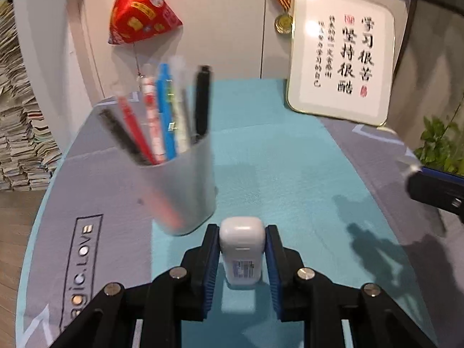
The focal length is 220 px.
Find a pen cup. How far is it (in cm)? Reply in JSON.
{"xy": [179, 188], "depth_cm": 15.5}
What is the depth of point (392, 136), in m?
0.326
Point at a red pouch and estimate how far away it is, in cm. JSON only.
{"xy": [141, 14], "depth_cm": 34.3}
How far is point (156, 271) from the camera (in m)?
0.171
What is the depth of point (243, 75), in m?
0.631
